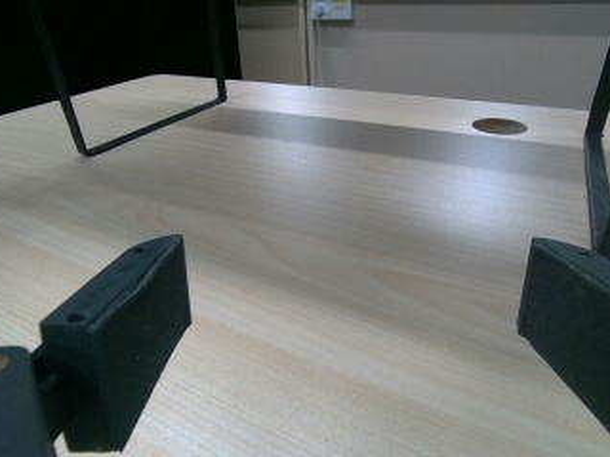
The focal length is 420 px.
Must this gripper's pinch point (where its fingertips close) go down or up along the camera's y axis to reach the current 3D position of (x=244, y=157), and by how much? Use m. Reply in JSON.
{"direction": "up", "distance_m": 0.062}

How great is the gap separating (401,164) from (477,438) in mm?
205

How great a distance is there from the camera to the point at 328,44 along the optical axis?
1.415m

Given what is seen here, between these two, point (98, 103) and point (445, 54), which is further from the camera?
point (445, 54)

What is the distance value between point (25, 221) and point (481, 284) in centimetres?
25.5

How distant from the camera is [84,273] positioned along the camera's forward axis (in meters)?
0.204

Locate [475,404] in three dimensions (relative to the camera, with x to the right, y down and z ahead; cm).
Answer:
(5.6, 5.8, 13.4)

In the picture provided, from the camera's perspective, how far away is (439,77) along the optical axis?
1.308m

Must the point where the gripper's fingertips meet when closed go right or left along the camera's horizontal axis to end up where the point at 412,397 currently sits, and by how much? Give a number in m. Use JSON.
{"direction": "right", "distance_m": 0.025}

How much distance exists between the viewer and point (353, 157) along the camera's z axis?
0.313m

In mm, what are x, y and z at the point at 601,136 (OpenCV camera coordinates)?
(240, -75, 327)

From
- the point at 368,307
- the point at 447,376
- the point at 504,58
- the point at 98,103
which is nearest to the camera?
the point at 447,376

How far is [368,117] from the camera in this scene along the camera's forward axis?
39.3 centimetres

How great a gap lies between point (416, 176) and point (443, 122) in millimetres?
120

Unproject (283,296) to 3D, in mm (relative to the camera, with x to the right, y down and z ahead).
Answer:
(-10, 30, 184)

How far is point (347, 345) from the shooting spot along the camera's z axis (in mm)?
158

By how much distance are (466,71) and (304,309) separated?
4.286 feet

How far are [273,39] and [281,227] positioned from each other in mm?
1407

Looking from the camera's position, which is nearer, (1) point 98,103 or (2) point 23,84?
(1) point 98,103

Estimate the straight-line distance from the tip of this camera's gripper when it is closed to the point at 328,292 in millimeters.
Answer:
76

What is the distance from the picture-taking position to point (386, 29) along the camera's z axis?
1314 millimetres

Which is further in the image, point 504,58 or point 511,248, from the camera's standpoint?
point 504,58

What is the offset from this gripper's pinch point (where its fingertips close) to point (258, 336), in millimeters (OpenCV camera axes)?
(-30, 36, 52)

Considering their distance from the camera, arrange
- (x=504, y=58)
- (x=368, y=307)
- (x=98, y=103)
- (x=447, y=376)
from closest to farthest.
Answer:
(x=447, y=376)
(x=368, y=307)
(x=98, y=103)
(x=504, y=58)

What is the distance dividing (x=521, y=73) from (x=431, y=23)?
306 mm

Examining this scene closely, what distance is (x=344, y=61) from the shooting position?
1421mm

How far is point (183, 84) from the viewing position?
1.763ft
